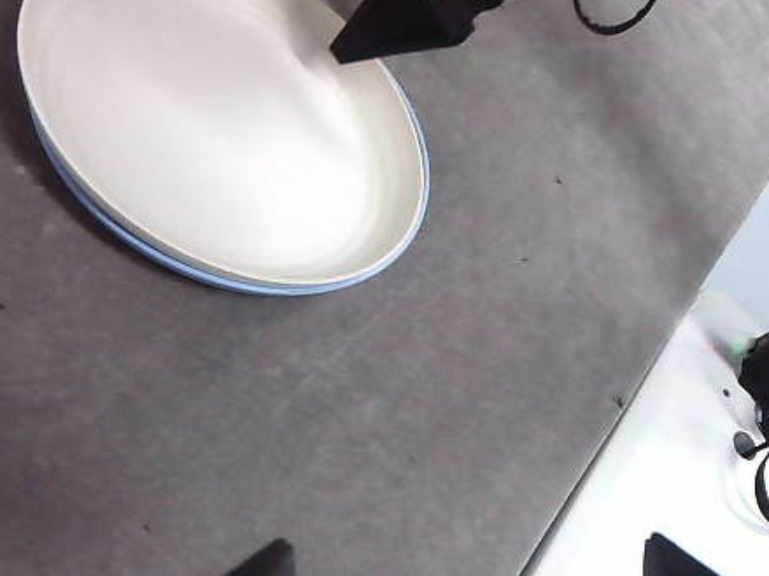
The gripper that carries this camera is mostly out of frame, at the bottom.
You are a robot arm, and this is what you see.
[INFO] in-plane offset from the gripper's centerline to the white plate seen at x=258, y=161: Left by 11.4 cm / up by 2.6 cm.
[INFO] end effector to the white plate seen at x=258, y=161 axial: 32.8 cm.
